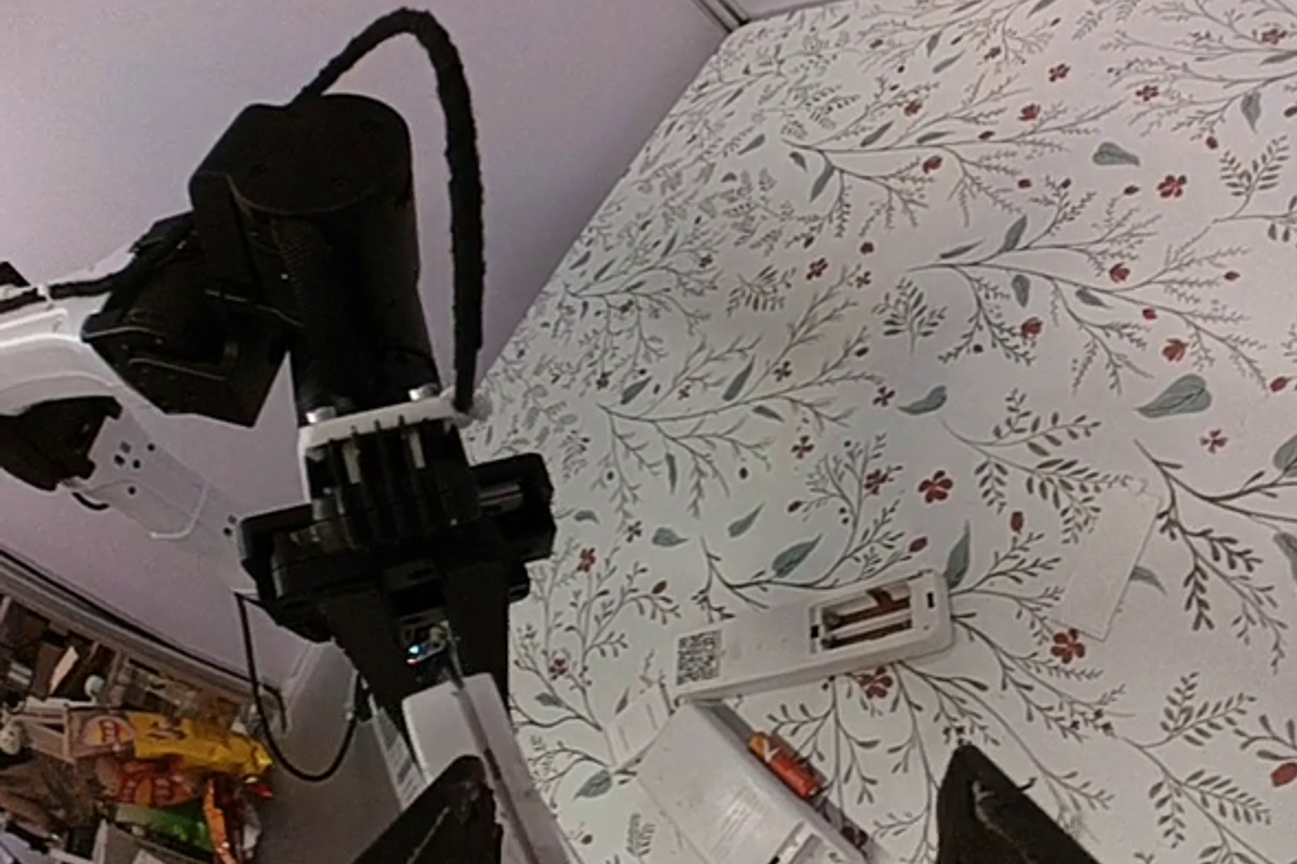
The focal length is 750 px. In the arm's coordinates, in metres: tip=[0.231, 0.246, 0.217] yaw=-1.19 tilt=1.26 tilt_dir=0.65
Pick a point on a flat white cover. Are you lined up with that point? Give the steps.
Flat white cover: at (1111, 566)
Going straight down, the gripper lands at: (1093, 842)
Error right in the image ≈ 0.033 m
Error up in the image ≈ 0.103 m
Image right, in the arm's axes = (cos(yaw), sin(yaw)) = (cos(-1.19), sin(-1.19)) = (0.372, -0.928)
Image up, in the arm's axes = (-sin(yaw), cos(yaw)) = (0.928, 0.372)
Move = error right · image right + error up · image up = 0.033 · (0.372, -0.928) + 0.103 · (0.928, 0.372) = (0.108, 0.008) m
New position = tip + move = (0.231, 0.246) + (0.108, 0.008) = (0.339, 0.254) m
Distance to move = √(0.108² + 0.008²) = 0.108 m
Lined up (within 0.02 m)? 0.108 ≥ 0.02, so no
